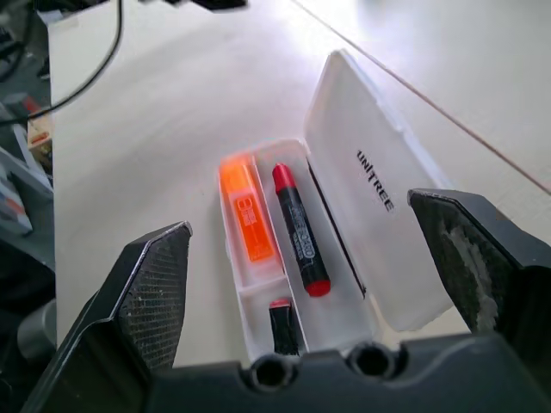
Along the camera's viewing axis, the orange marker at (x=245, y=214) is 27.6 centimetres out.
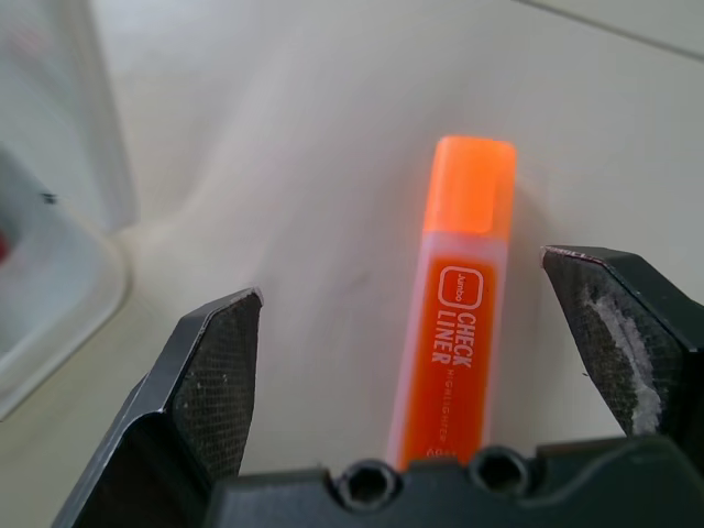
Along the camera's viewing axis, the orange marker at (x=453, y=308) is 11.1 centimetres out.
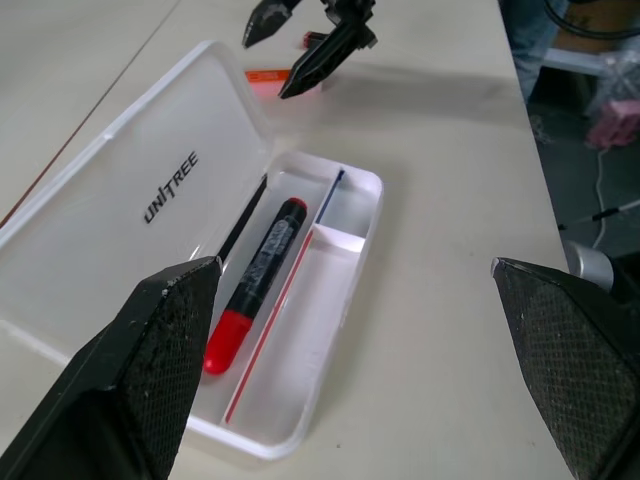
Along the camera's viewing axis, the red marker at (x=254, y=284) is 23.0 centimetres out.
